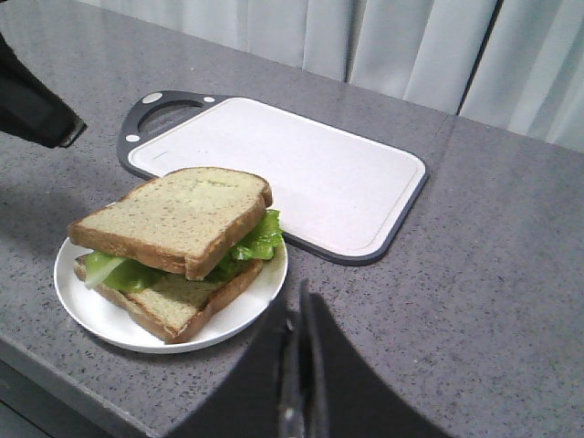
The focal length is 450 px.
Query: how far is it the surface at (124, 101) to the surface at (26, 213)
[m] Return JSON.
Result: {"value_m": 0.258}
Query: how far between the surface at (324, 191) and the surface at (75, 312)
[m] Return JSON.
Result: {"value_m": 0.277}
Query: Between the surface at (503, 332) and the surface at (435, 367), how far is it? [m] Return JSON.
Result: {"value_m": 0.078}
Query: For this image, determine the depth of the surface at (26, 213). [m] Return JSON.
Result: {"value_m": 0.424}
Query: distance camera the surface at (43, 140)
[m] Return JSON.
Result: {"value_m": 0.302}
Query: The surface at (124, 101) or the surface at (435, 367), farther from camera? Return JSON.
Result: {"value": "surface at (124, 101)"}
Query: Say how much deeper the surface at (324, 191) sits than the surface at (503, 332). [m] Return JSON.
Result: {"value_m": 0.125}
